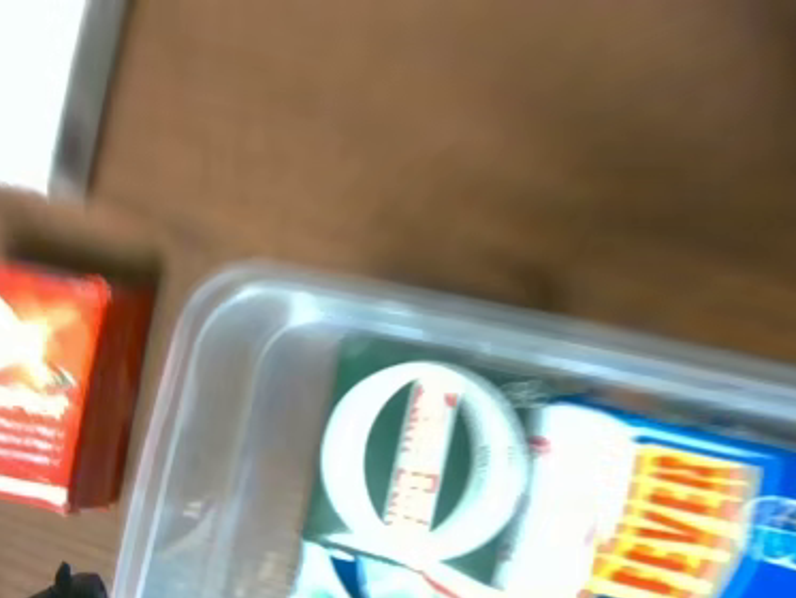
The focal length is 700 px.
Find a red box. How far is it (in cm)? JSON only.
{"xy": [33, 332], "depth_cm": 24.7}
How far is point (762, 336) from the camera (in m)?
0.245
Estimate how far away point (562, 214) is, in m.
0.257
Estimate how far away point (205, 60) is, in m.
0.280
